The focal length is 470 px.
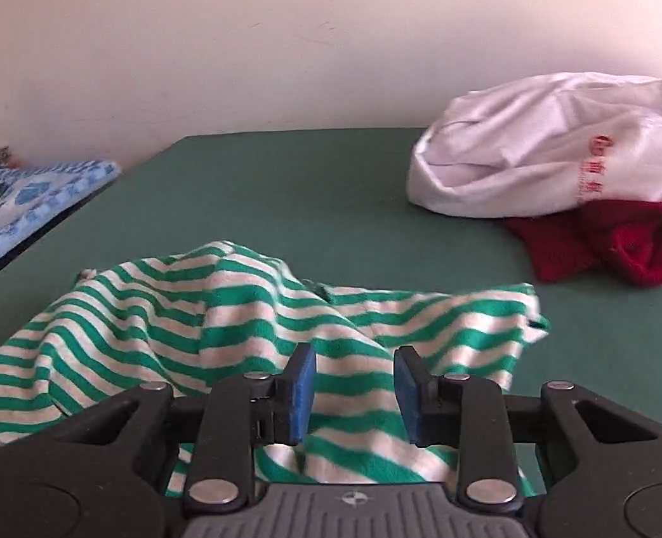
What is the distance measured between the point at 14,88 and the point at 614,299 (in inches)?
43.42

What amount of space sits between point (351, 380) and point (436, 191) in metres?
0.23

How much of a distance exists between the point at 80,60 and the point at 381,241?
695 mm

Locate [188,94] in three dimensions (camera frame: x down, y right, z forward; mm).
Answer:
(-270, -228, 685)

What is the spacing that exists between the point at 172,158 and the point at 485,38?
0.46 metres

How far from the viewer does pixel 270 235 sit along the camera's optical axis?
0.41 meters

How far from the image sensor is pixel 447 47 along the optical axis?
1.742ft

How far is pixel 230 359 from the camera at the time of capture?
0.19 metres

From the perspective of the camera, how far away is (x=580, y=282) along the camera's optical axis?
289 mm

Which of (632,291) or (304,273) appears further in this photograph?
(304,273)

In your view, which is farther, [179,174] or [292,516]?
[179,174]

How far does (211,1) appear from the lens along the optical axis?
586mm

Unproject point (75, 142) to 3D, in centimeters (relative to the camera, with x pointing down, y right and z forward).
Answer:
(-24.5, -51.7, 82.4)

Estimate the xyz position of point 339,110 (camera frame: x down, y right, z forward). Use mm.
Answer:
(-218, 10, 626)

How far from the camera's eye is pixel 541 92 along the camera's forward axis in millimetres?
358

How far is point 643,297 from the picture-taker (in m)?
0.26

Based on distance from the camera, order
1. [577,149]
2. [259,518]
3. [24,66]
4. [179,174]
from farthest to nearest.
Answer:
[24,66] → [179,174] → [577,149] → [259,518]

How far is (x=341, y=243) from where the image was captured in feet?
1.26

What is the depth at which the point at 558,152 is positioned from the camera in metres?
0.34

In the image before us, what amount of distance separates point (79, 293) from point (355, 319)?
6.00 inches

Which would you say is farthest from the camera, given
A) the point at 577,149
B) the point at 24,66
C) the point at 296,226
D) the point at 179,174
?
the point at 24,66

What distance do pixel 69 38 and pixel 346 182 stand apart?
63.2 cm

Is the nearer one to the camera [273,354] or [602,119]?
[273,354]
